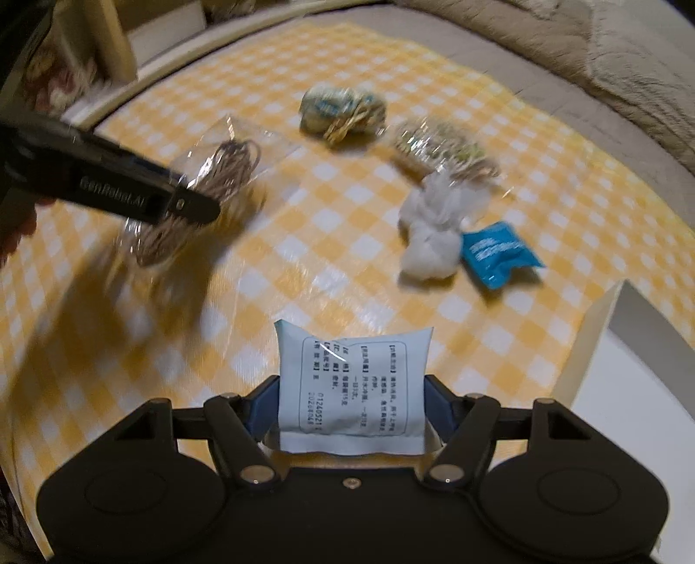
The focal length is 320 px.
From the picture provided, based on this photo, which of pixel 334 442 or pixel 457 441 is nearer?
pixel 457 441

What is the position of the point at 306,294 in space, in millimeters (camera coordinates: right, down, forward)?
(-32, -5, 215)

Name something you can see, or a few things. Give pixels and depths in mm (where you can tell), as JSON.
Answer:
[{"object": "pale blue printed sachet", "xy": [352, 391], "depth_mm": 123}, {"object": "bag", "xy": [209, 191]}]

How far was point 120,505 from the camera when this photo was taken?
0.122ft

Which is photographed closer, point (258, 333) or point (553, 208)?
point (258, 333)

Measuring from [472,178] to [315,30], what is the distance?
0.439 meters

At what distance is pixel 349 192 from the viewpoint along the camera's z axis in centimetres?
25.9

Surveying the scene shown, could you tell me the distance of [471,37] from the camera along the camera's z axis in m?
0.473

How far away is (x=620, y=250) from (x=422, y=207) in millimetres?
222

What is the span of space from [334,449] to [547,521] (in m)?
0.098

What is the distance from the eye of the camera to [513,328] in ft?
0.679

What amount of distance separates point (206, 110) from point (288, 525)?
397mm

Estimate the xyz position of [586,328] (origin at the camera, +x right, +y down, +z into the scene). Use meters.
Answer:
(0.167, 0.020, 0.188)

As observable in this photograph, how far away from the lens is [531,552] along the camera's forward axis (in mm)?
32

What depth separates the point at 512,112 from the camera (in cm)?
33.7

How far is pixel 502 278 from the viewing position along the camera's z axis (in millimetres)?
208

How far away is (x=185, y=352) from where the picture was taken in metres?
0.190

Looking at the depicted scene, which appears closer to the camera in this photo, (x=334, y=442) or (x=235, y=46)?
(x=334, y=442)
